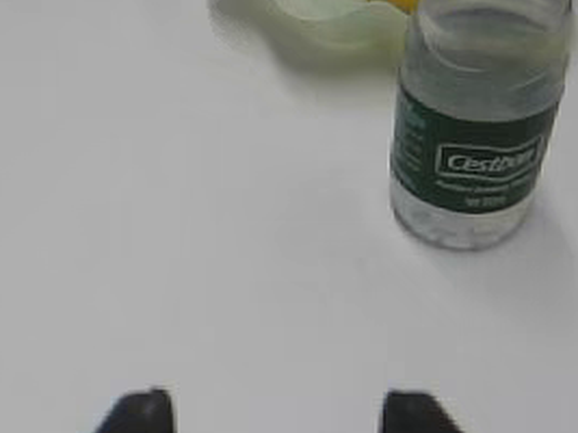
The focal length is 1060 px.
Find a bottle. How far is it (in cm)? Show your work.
Location: (481, 76)
Opposite edges: (407, 28), (567, 58)
Span in the image = √((567 - 407)² + (58 - 28)²) = 163 px
Physical span ≈ 5.9 cm
Distance = focal length × physical span / span in the image = 1060 × 5.9 / 163 = 38.4 cm
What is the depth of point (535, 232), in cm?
45.8
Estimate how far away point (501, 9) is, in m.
0.371
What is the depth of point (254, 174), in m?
0.483
